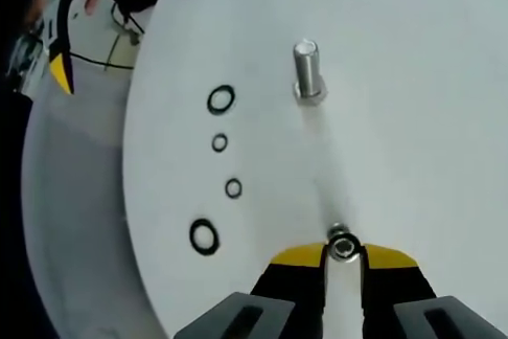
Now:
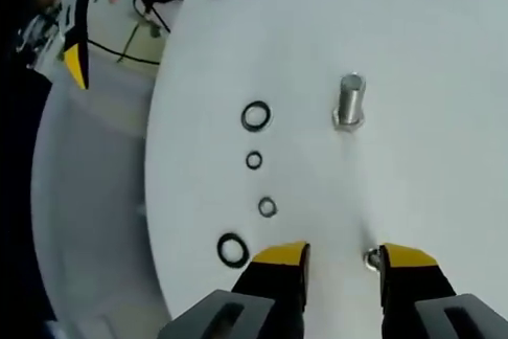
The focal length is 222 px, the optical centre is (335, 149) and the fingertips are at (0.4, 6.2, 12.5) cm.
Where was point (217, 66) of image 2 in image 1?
[186, 58]
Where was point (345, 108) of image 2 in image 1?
[304, 79]
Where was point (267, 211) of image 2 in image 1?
[233, 192]
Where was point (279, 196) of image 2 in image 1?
[245, 175]
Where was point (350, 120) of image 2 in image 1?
[311, 92]
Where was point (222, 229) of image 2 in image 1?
[193, 215]
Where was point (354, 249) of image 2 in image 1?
[319, 225]
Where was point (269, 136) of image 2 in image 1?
[234, 117]
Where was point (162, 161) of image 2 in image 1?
[138, 157]
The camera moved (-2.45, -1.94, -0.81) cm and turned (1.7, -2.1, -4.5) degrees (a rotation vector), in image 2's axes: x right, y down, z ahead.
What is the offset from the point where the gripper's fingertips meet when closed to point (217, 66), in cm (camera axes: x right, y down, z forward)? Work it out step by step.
In image 1: (186, 58)
Lens distortion: too large to triangulate
Depth ≈ 23.8 cm
Right of the camera ≈ -14.8 cm
Down from the camera ≈ -10.4 cm
From the fingertips = (right, down, depth) - fingertips = (-14.8, -10.4, 23.8) - (0.4, 6.2, 12.5) = (-15.2, -16.6, 11.3) cm
Would closing now pinch that exact spot? no
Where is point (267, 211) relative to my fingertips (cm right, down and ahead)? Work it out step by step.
In image 1: (233, 192)
Lens distortion: too large to triangulate
Depth ≈ 19.1 cm
Right of the camera ≈ -6.2 cm
Down from the camera ≈ 5.7 cm
From the fingertips = (right, down, depth) - fingertips = (-6.2, 5.7, 19.1) - (0.4, 6.2, 12.5) = (-6.6, -0.5, 6.6) cm
Would closing now pinch that exact spot? no
